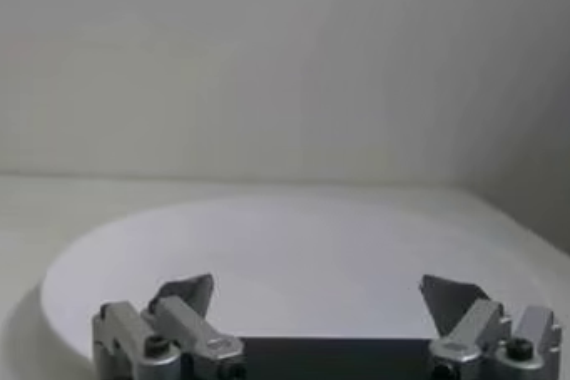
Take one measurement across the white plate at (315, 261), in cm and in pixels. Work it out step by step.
True size ≈ 32.1 cm
Edges: (41, 284), (515, 256)
Apparent size = sqrt((515 - 41)^2 + (284 - 256)^2) = 475 px
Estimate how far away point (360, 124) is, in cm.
70.1
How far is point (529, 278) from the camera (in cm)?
36.6
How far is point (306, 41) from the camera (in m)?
0.672
